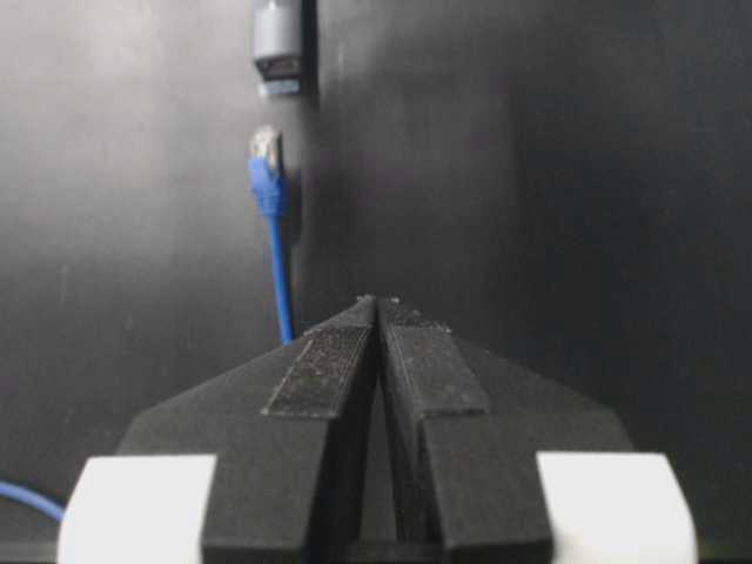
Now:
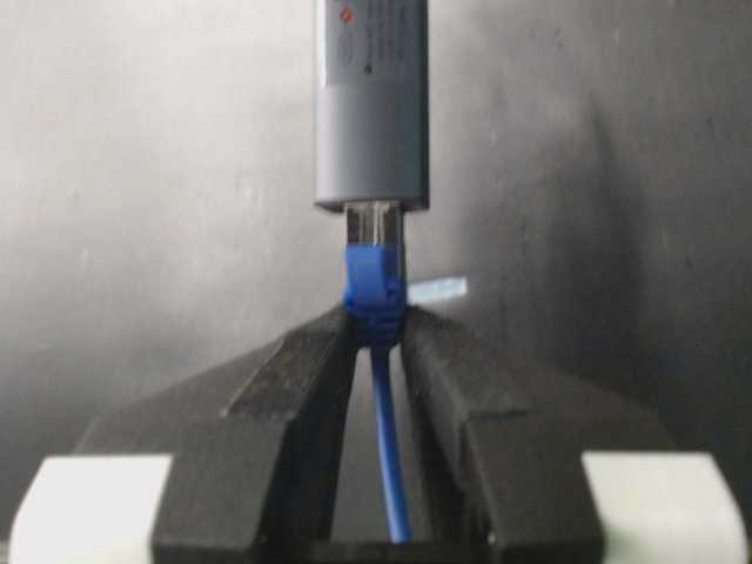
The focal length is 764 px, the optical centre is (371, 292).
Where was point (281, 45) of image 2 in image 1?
out of view
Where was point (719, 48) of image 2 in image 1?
out of view
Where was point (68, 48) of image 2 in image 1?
out of view
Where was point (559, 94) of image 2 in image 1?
out of view
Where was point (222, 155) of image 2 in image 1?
out of view
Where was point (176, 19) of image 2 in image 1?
out of view
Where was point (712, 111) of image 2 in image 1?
out of view
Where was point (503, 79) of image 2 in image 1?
out of view
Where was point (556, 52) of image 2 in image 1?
out of view
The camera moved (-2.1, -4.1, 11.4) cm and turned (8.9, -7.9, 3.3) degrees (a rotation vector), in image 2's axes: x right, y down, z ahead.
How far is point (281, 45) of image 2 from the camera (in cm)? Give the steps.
In image 1: out of view, so can't triangulate
Depth ~ 28.9 cm
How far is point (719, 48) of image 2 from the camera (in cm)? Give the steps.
In image 1: out of view, so can't triangulate
Depth ~ 25.2 cm
